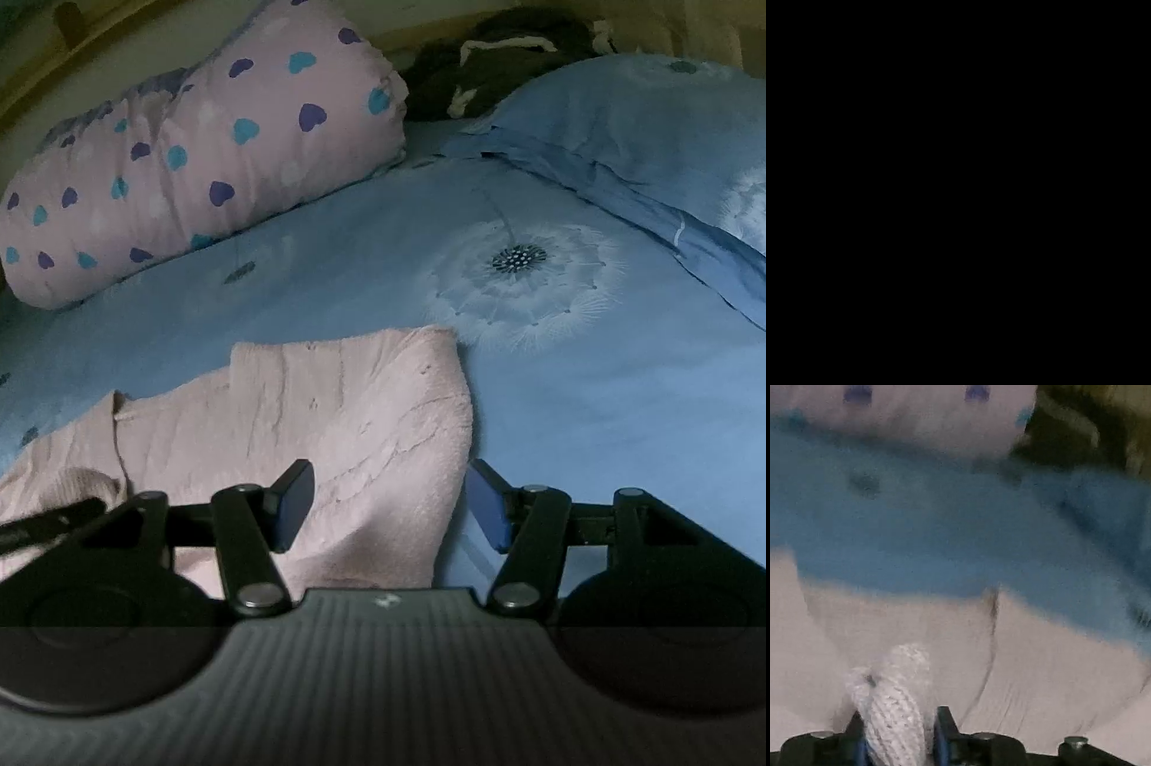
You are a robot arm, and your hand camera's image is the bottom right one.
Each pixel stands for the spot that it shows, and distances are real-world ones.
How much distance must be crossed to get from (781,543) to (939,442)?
1.347 ft

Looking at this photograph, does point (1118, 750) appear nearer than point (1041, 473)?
Yes

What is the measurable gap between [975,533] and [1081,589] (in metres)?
0.137

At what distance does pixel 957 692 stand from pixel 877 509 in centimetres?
25.2

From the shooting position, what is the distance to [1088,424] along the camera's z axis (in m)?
1.129

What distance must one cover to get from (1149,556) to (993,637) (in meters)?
0.466

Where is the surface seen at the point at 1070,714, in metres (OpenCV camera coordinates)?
(0.074, 0.089, 0.258)

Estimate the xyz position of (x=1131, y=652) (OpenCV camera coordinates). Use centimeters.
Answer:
(15.2, 6.3, 34.1)

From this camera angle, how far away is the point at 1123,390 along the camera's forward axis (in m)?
1.197

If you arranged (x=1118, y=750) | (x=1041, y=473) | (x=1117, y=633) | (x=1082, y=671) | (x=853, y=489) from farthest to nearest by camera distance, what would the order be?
(x=1041, y=473)
(x=853, y=489)
(x=1117, y=633)
(x=1082, y=671)
(x=1118, y=750)

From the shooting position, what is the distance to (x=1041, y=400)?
1.110m

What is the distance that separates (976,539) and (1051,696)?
0.229m

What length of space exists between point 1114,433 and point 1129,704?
42.08 inches

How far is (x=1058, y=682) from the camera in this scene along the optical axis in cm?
28.0

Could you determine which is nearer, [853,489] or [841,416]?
[853,489]

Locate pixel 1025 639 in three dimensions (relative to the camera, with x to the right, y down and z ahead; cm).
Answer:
(4.8, 4.6, 30.3)

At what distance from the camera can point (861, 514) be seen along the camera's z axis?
1.319ft

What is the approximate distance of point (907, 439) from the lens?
623 millimetres

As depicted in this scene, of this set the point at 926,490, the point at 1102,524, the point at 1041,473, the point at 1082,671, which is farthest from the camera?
the point at 1041,473

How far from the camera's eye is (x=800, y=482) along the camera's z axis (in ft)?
1.352

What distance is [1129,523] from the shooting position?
2.311 ft

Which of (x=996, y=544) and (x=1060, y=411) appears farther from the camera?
(x=1060, y=411)

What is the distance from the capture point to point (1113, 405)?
1227 millimetres
